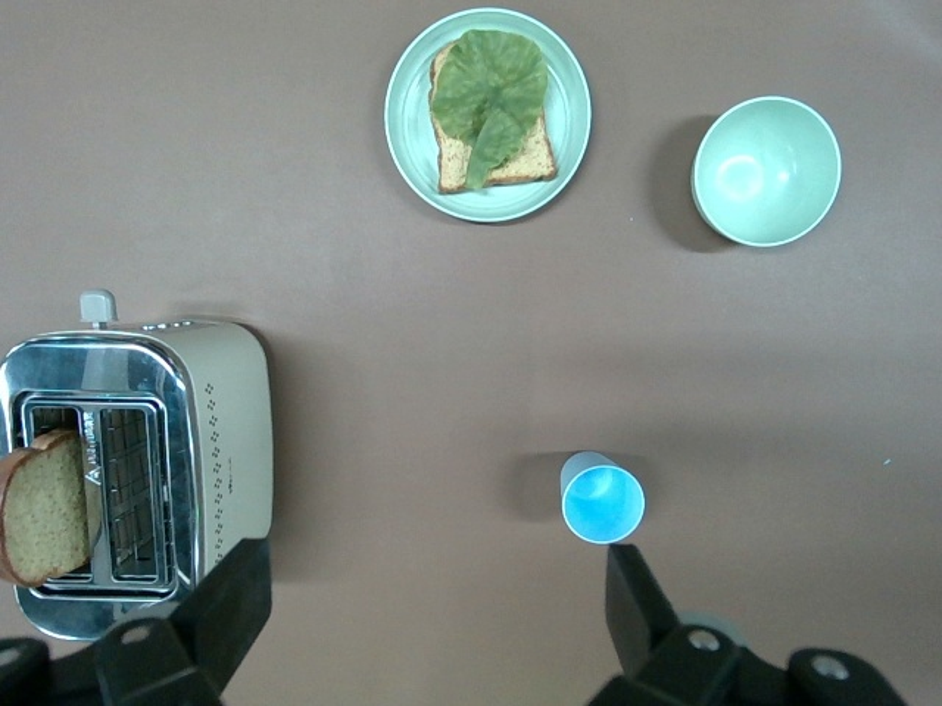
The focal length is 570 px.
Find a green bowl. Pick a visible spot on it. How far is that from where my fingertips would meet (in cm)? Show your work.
Where the fingertips would meet: at (439, 574), depth ≈ 16.4 cm
Green bowl: at (767, 169), depth ≈ 56.0 cm
Ahead = object depth − fingertip depth = 56.0 − 16.4 = 39.6 cm
Right of the fingertips ≈ 29.9 cm
Down from the fingertips ≈ -25.0 cm
Total distance = √(ahead² + right² + down²) = √(39.6² + 29.9² + (-25.0)²) = 55.6 cm
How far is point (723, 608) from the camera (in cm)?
63.3
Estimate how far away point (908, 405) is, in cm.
60.1
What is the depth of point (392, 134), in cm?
55.6
